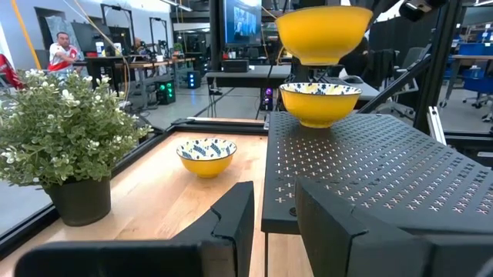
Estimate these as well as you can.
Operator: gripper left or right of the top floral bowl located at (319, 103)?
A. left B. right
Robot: A
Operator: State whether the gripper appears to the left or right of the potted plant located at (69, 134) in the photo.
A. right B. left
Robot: A
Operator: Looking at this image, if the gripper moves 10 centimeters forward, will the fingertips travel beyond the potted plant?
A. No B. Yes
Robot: A
